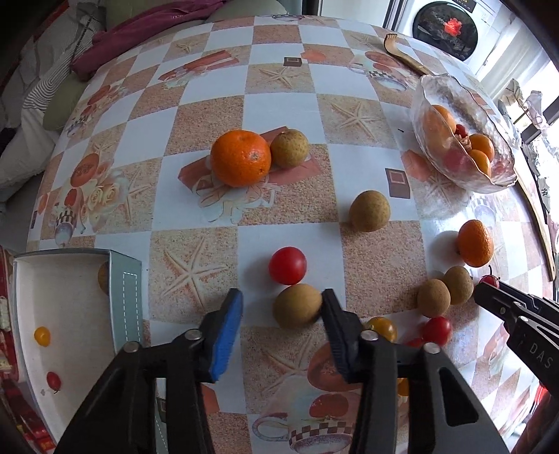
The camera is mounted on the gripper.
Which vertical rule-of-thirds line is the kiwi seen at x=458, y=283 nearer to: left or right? right
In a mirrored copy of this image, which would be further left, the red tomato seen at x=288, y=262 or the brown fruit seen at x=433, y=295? the brown fruit
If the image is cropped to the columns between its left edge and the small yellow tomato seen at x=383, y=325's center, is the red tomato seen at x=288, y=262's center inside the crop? yes
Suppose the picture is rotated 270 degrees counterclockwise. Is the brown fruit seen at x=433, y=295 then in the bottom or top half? bottom
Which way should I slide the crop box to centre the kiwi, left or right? right
